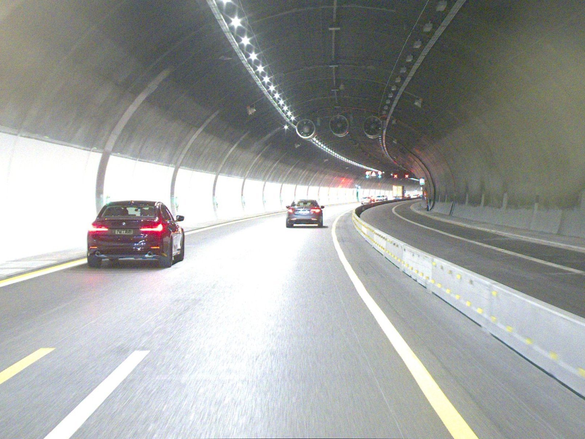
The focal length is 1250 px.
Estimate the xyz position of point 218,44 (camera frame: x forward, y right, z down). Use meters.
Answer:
(44.14, -2.61, -6.11)

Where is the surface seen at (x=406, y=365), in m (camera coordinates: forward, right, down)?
(11.38, 1.03, 1.32)

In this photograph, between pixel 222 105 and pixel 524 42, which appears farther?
pixel 222 105

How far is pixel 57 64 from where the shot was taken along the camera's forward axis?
29.4 m

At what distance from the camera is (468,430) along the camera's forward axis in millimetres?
8271

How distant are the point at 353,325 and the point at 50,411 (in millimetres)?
6467

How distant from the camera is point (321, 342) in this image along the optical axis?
13.2 m

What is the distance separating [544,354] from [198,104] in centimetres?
4356

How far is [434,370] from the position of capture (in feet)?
36.6

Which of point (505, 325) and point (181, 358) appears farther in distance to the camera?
point (505, 325)

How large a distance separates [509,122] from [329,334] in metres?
43.9

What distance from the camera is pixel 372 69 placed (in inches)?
2586

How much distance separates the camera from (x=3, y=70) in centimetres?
2569

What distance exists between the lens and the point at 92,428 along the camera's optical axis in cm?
840

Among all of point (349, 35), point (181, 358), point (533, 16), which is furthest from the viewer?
point (349, 35)

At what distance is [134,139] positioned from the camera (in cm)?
4553

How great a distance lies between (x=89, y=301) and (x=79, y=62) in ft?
44.9

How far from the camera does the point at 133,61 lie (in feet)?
119

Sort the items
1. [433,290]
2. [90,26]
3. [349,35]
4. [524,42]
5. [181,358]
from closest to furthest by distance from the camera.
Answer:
[181,358], [433,290], [90,26], [524,42], [349,35]

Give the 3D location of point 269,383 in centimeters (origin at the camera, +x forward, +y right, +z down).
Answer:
(1041, -19, 135)

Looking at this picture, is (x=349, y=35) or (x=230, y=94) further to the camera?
(x=230, y=94)

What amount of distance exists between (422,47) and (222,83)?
28.4ft

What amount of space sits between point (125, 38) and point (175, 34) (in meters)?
4.53
